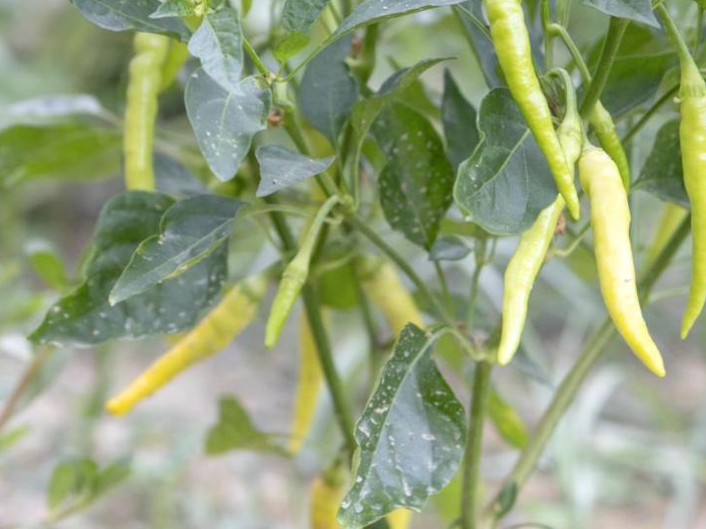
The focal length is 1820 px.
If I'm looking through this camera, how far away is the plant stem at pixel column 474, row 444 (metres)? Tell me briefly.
0.718 meters, roughly.

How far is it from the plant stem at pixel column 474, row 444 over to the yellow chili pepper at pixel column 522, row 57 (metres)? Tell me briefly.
It comes to 0.211 meters.

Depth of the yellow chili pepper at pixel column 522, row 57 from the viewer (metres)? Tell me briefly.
Approximately 0.568 meters.

